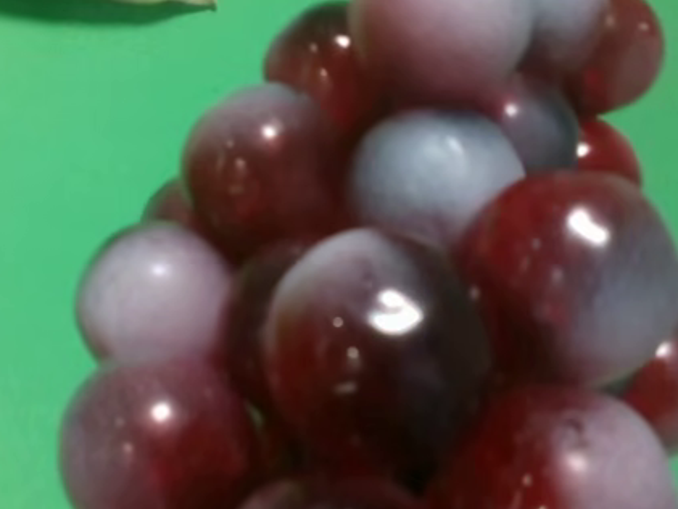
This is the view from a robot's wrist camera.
Q: distance between the surface at (12, 392) and the surface at (62, 287)?
4cm.
The surface at (644, 152) is how far from the camera?
44cm.
From the camera's point of view, is the surface at (102, 103) more than 20cm away?
Yes.
How far is the surface at (28, 21) away from the surface at (102, 103)?
4cm.
For this image, determine the depth of the surface at (28, 21).
36cm.
